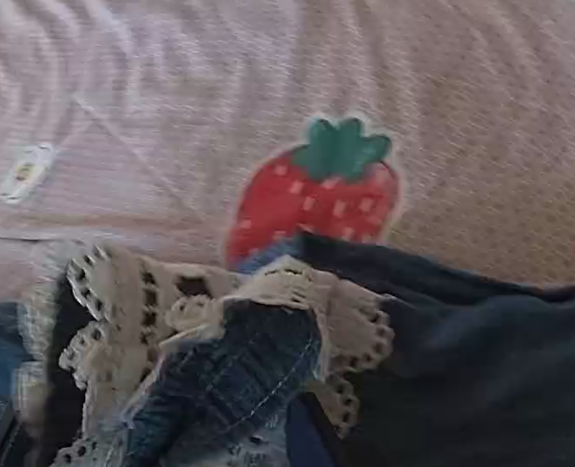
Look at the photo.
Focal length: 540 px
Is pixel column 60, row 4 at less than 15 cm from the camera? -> no
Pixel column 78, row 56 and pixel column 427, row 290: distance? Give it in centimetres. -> 22.2 cm
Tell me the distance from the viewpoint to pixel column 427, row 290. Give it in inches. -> 5.8 in
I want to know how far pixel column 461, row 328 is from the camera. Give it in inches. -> 5.4 in
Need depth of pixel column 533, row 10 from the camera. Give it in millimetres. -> 184 mm
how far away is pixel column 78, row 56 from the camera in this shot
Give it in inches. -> 10.4 in
